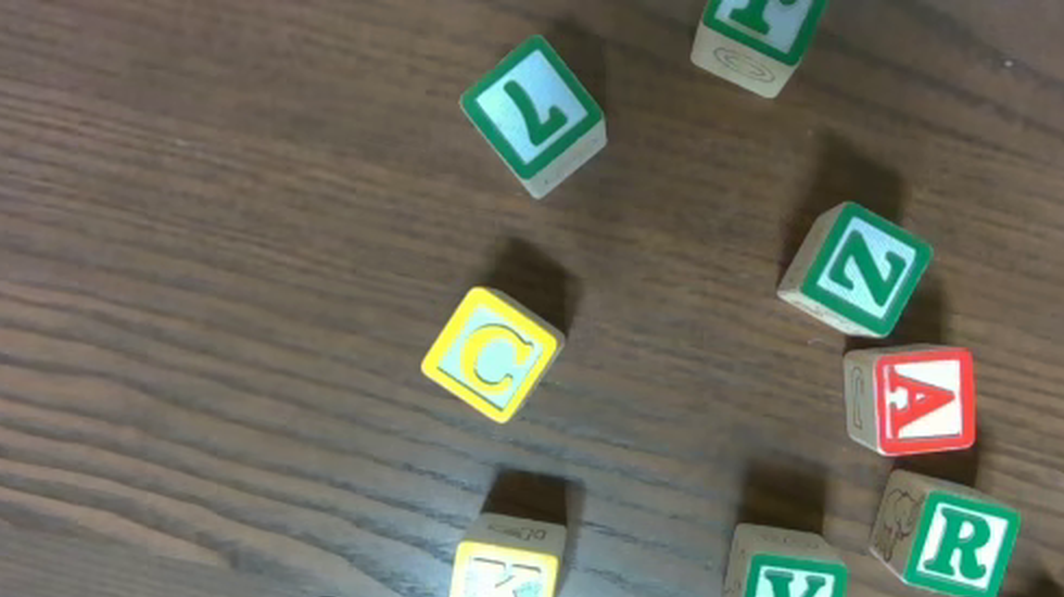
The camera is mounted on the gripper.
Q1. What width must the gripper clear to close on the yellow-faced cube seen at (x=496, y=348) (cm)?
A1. Just about 3.0cm.

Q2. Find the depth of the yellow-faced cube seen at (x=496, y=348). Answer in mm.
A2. Roughly 201mm from the viewpoint.

